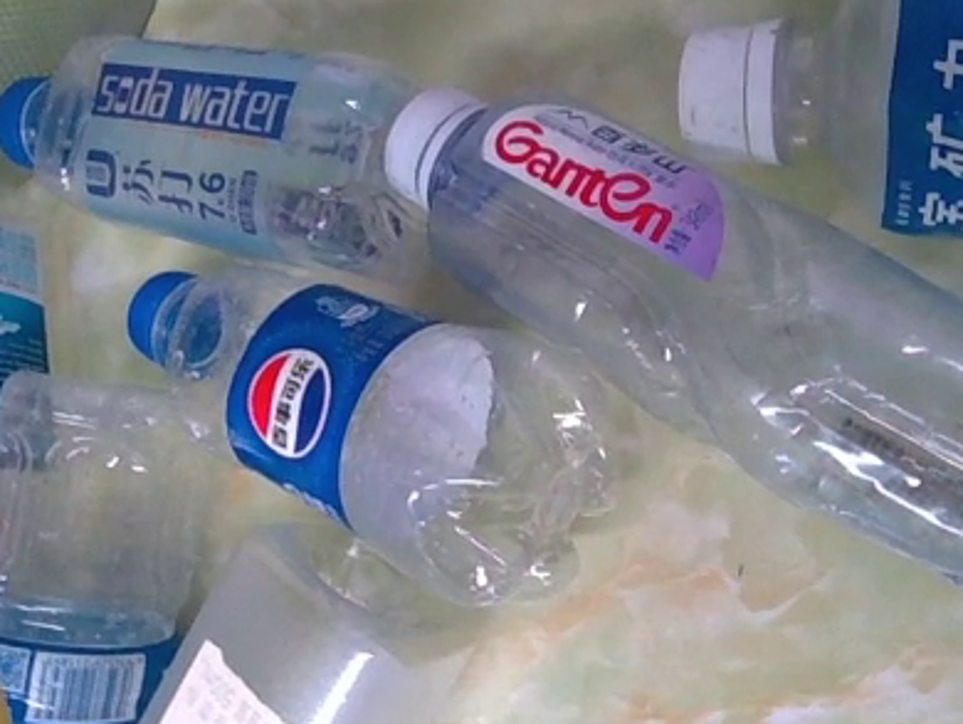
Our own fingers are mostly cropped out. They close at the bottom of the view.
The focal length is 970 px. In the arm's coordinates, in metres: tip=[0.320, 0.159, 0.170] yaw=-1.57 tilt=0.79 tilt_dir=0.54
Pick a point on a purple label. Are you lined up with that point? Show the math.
Purple label: pixel (581, 159)
Spot straight below the gripper: (792, 606)
Error right in the picture ~ -0.026 m
Error up in the picture ~ 0.099 m
Picture right, in the arm's axes = (cos(yaw), sin(yaw)) = (cos(-1.57), sin(-1.57)) = (0.001, -1.000)
Picture up, in the arm's axes = (-sin(yaw), cos(yaw)) = (1.000, 0.001)
Move = error right * picture right + error up * picture up = -0.026 * (0.001, -1.000) + 0.099 * (1.000, 0.001) = (0.099, 0.026) m
Goal = tip + move = (0.320, 0.159) + (0.099, 0.026) = (0.419, 0.185) m
Distance to move = sqrt(0.099**2 + 0.026**2) = 0.102 m
Lined up (within 0.02 m)? 0.102 >= 0.02, so no
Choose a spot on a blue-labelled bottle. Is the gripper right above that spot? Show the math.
Blue-labelled bottle: pixel (220, 147)
Spot straight below the gripper: (792, 606)
Error right in the picture ~ -0.124 m
Error up in the picture ~ 0.121 m
Picture right, in the arm's axes = (cos(yaw), sin(yaw)) = (cos(-1.57), sin(-1.57)) = (0.001, -1.000)
Picture up, in the arm's axes = (-sin(yaw), cos(yaw)) = (1.000, 0.001)
Move = error right * picture right + error up * picture up = -0.124 * (0.001, -1.000) + 0.121 * (1.000, 0.001) = (0.121, 0.124) m
Goal = tip + move = (0.320, 0.159) + (0.121, 0.124) = (0.441, 0.283) m
Distance to move = sqrt(0.121**2 + 0.124**2) = 0.173 m
Lined up (within 0.02 m)? 0.173 >= 0.02, so no
